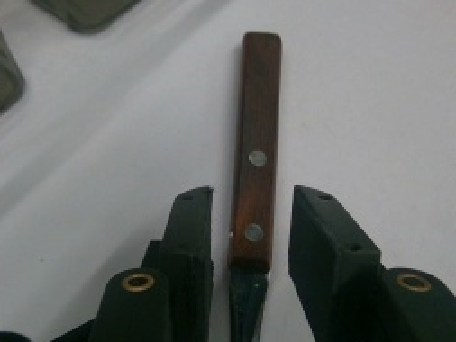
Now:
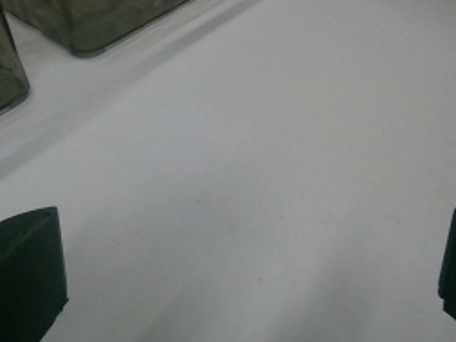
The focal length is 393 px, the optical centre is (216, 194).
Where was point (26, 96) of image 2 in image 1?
[21, 94]
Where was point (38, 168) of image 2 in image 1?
[49, 195]
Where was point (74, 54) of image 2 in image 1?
[74, 30]
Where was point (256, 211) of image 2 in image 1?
hidden
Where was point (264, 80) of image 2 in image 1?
[309, 58]
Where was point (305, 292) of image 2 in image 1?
out of view
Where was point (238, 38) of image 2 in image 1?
out of view
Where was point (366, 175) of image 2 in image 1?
[439, 187]
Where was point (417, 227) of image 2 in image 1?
out of view
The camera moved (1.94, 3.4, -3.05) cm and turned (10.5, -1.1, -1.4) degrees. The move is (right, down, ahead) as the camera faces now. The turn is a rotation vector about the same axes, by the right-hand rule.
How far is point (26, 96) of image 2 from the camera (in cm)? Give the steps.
Match in image 1: (21, 94)
Lens distortion: small
Without the rotation = (21, 94) rotated by (-10.5, 1.1, 1.4) degrees = (37, 164)
Parallax in y = 164 - 96 = 68 px
Pixels from centre = 164 - 194 = -30 px
Depth = (focal length * move down - pixels from centre * move ahead) / parallax = (393 * 3.4 - (-30) * (-3.05)) / 68 = (1336.2 - 91.5) / 68 = 1244.7 / 68 = 18.3 cm
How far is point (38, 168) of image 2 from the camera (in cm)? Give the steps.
Match in image 1: (49, 195)
Lens distortion: small
Without the rotation = (49, 195) rotated by (-10.5, 1.1, 1.4) degrees = (54, 263)
Parallax in y = 263 - 168 = 95 px
Pixels from centre = 263 - 194 = 69 px
Depth = (focal length * move down - pixels from centre * move ahead) / parallax = (393 * 3.4 - 69 * (-3.05)) / 95 = (1336.2 - (-210.45)) / 95 = 1546.65 / 95 = 16.3 cm
